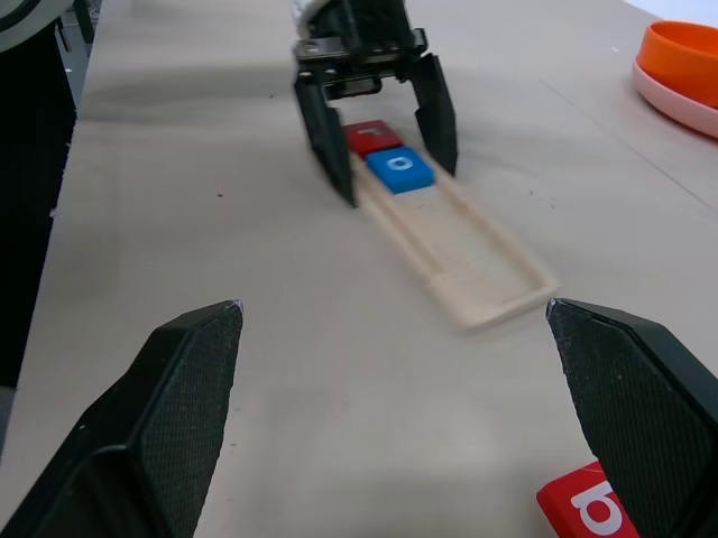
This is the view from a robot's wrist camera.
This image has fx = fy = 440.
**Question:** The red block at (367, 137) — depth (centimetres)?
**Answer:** 27.8

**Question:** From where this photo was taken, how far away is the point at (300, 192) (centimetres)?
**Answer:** 24.1

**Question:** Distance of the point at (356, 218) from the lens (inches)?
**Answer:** 9.0

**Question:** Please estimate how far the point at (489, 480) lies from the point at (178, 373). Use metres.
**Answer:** 0.111

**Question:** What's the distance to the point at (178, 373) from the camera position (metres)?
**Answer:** 0.067

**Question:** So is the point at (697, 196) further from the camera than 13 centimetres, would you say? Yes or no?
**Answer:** yes

